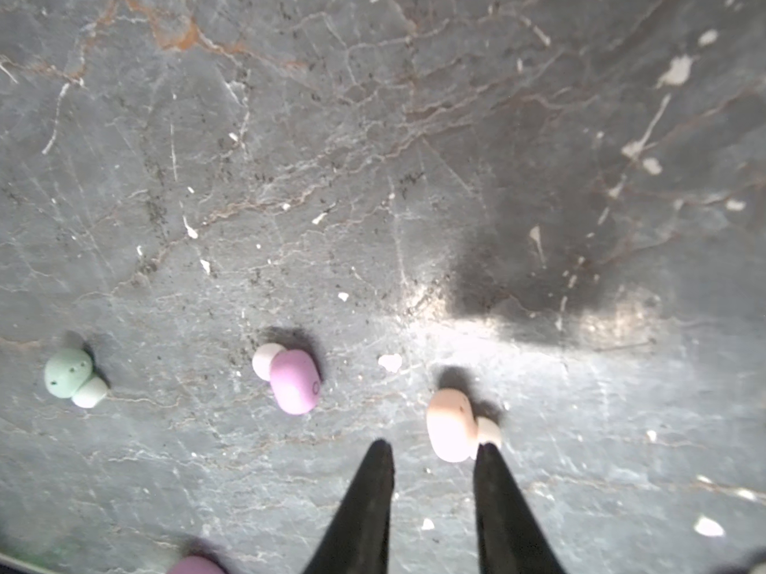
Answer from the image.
If only the right half of the picture were kept, would the mint earbud at (69, 374) be cropped out? Return JSON.

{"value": "yes"}

Which direction, left or right, in the image should the mint earbud at (69, 374) be carried to place it onto the peach earbud at (450, 426)? Return JSON.

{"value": "right"}

If the peach earbud at (450, 426) were shoved sideways into the lilac earbud at (295, 380), which side of the peach earbud at (450, 426) would take the hit, left or right, as the camera sees it? Return JSON.

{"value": "left"}

If you had to nudge the lilac earbud at (295, 380) out of the gripper's reach, which direction, right or left, in the camera frame would you nudge it? Return JSON.

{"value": "left"}

